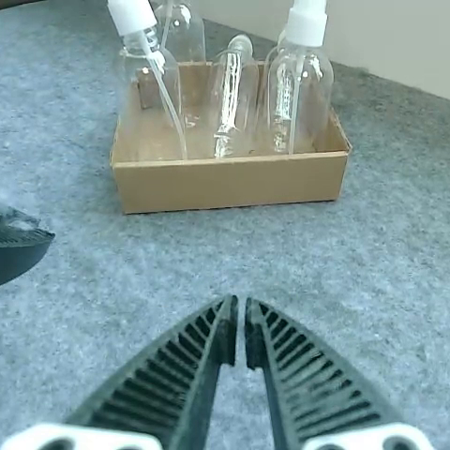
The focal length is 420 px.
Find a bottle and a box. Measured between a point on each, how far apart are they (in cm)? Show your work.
Bottle: at (297, 98), depth ≈ 27.7 cm
Box: at (151, 187), depth ≈ 27.0 cm
Offset in the image plane ≈ 11.1 cm
Depth offset = 27.7 - 27.0 = 0.7 cm
Distance = sqrt(offset in the image plane^2 + depth offset^2) = sqrt(11.1^2 + 0.7^2) = 11.1 cm
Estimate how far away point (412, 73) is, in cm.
44.3
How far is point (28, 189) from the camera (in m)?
0.300
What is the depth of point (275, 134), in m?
0.311
